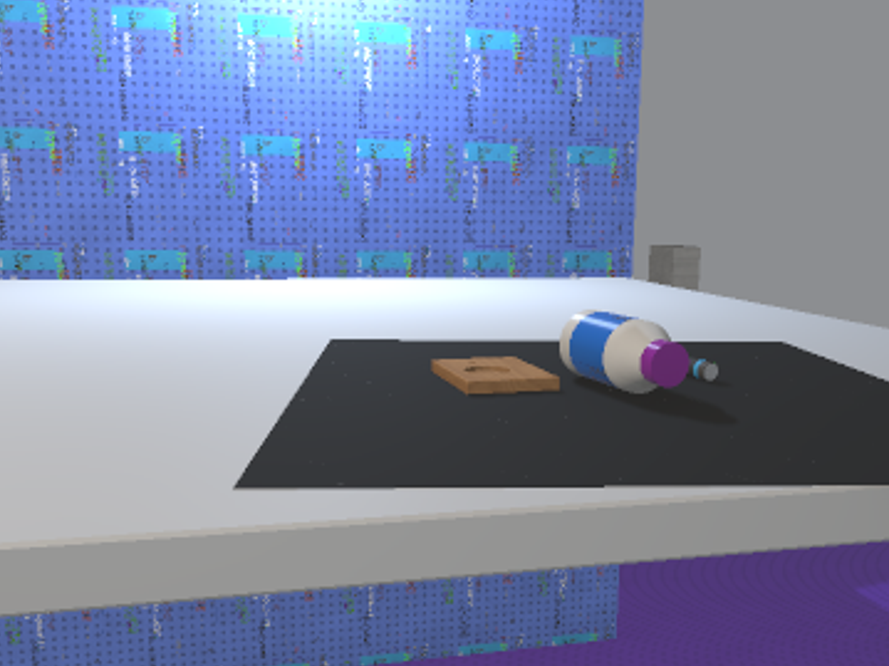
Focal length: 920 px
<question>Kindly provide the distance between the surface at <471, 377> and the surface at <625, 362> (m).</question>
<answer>0.105 m.</answer>
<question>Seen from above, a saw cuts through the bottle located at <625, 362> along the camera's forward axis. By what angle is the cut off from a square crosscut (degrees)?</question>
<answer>69 degrees.</answer>
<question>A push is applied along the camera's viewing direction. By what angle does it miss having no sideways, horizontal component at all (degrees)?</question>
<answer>82 degrees.</answer>
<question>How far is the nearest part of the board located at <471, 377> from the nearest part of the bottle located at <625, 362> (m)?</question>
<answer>0.021 m.</answer>
